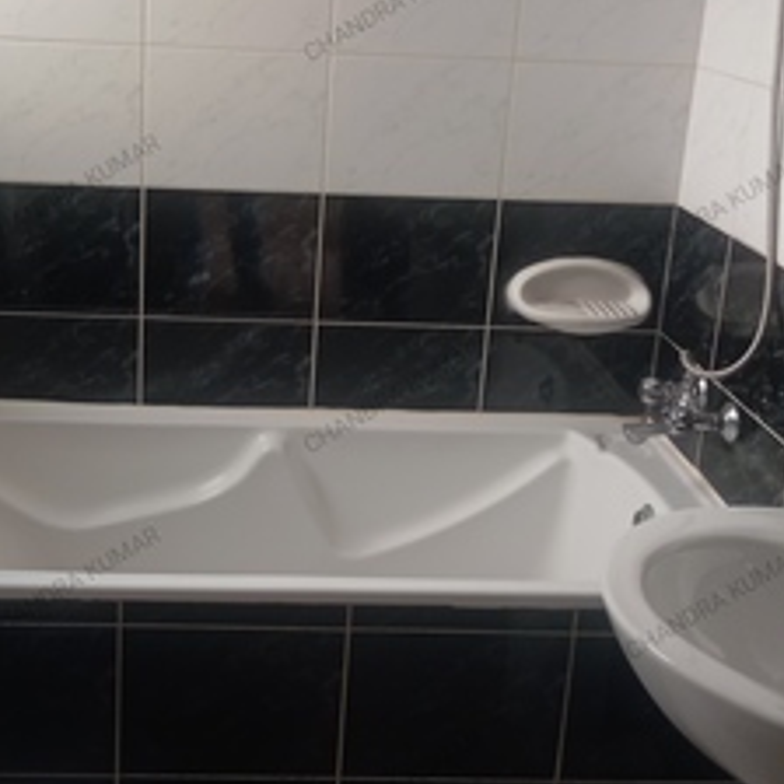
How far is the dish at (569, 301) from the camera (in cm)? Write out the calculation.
Edge pixels: (504, 297), (651, 297)
Actual size ~ 27.0 cm
Size in pixels = 651 - 504 = 147 px
Focal length ~ 1290 px
Depth = focal length * actual size / size in pixels = 1290 * 27.0 / 147 = 236.9 cm
